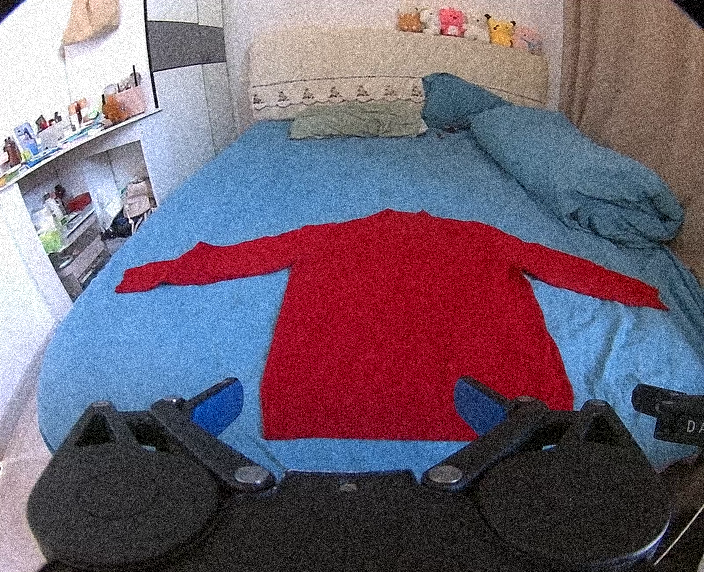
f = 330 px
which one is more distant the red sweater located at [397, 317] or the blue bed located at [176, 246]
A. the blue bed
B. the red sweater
A. the blue bed
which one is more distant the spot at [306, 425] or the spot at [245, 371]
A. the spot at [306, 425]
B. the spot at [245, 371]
B. the spot at [245, 371]
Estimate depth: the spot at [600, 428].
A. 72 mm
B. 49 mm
A. 72 mm
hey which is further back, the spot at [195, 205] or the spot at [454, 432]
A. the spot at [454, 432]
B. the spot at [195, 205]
B. the spot at [195, 205]
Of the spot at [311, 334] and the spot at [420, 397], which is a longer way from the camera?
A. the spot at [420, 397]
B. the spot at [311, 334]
B. the spot at [311, 334]
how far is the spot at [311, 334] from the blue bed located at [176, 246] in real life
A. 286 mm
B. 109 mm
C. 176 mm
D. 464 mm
D. 464 mm
